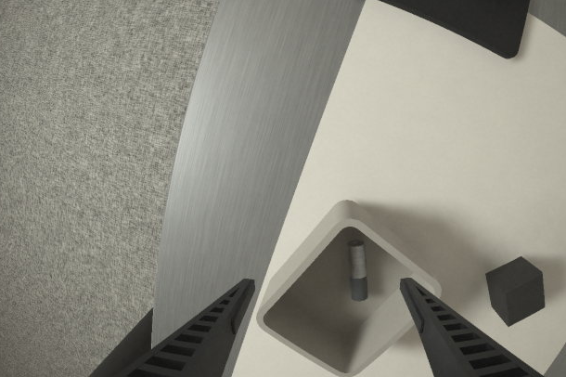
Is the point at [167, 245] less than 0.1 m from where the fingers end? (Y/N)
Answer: N
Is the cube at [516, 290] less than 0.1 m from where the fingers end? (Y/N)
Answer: N
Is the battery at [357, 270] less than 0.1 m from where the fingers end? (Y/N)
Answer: N
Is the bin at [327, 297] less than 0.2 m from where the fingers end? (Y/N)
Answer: Y
